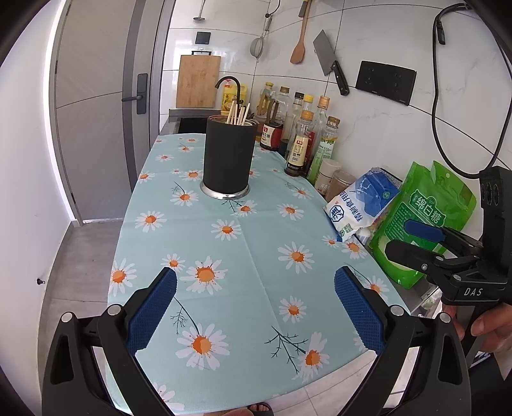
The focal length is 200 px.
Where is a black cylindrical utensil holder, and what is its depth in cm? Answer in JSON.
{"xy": [228, 160], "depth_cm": 38.4}
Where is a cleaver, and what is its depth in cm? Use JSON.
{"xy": [330, 61], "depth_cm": 44.6}
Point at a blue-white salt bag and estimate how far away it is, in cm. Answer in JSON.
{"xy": [358, 202], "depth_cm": 39.1}
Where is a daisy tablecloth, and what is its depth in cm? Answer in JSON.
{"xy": [249, 250], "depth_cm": 32.4}
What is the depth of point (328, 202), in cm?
44.1
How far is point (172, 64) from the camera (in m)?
0.879
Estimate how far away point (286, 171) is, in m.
0.590
